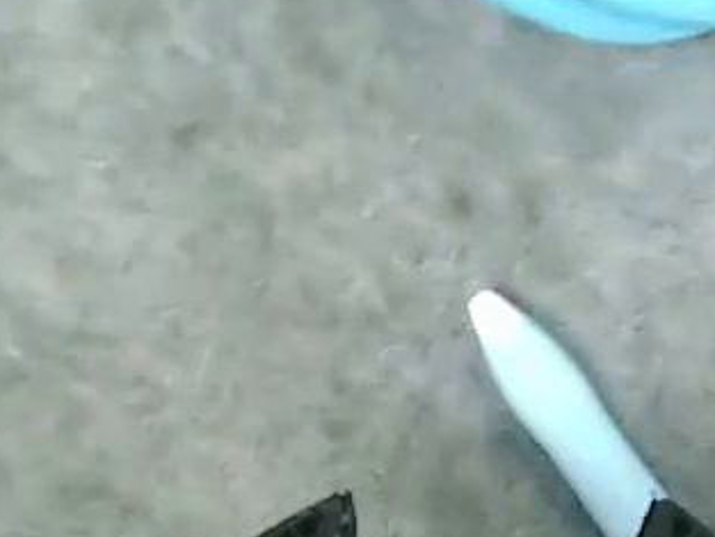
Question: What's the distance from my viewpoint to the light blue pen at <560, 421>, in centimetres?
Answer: About 15.0 cm.

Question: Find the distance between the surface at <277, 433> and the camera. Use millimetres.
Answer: About 152 mm.

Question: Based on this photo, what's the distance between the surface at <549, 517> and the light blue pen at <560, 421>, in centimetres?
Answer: About 1.9 cm.

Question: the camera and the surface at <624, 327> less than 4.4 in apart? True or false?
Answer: False.

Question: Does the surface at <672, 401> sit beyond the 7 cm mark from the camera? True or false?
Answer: True.

